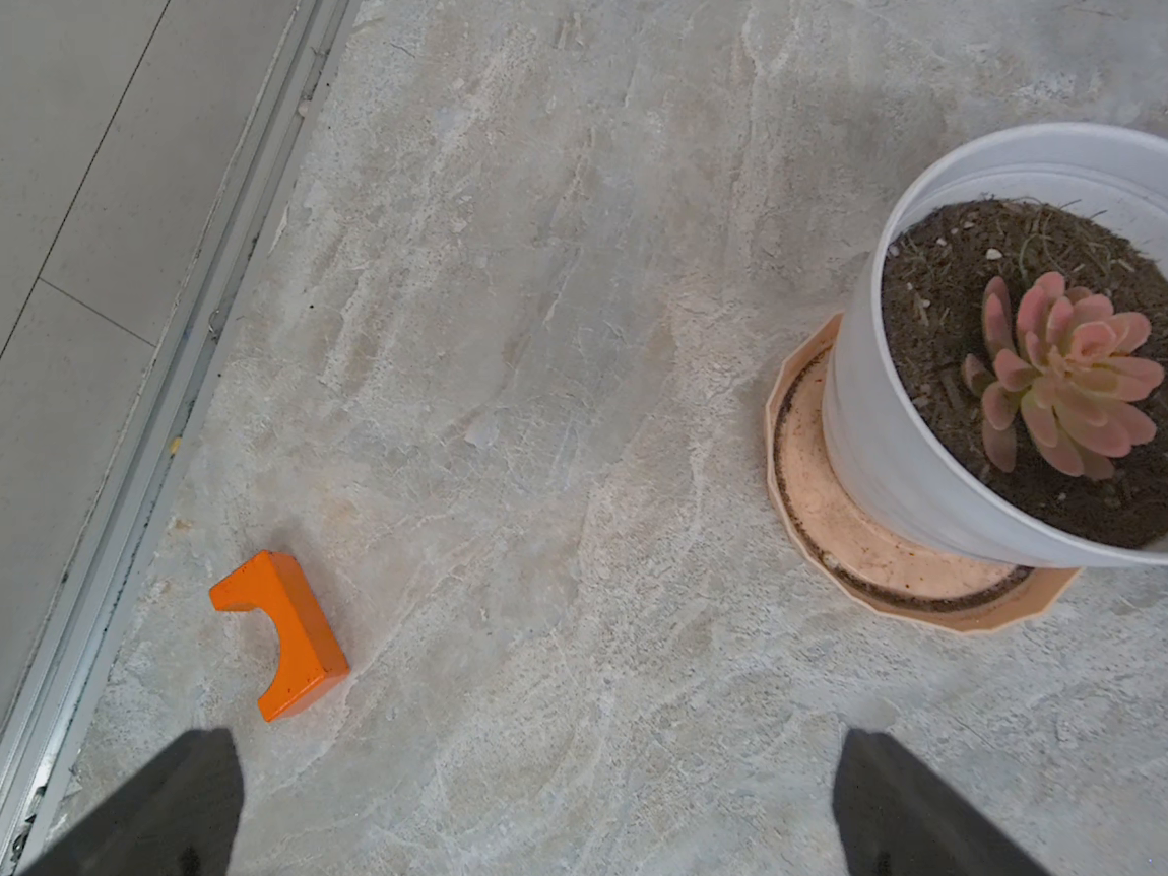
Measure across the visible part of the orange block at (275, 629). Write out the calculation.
Real size ≈ 6.0 cm
Opposite edges: (244, 564), (311, 701)
Size in pixels = √((311 − 244)² + (701 − 564)²) = 153 px
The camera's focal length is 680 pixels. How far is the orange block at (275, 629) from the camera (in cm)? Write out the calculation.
Distance from the camera = focal length × real size ÷ size in pixels = 680 × 6.0 ÷ 153 = 26.7 cm
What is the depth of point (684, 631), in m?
0.296
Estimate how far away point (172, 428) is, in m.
0.359
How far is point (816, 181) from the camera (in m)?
0.357
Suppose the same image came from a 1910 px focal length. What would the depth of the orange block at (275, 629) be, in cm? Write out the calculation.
Distance from the camera = focal length × real size ÷ size in pixels = 1910 × 6.0 ÷ 153 = 74.9 cm
